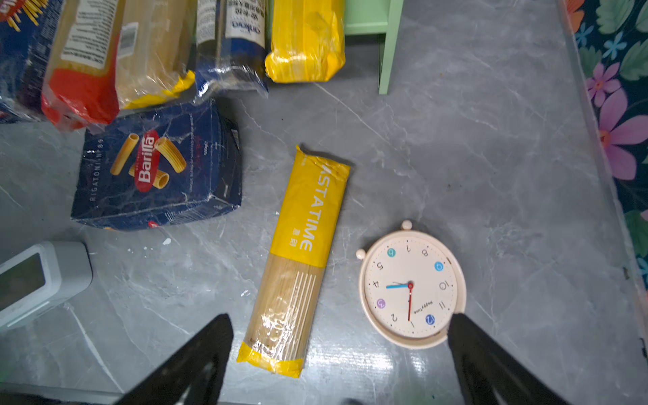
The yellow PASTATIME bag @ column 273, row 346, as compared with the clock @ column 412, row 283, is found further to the left in the image.
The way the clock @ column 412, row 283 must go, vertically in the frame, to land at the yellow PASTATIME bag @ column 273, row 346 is down.
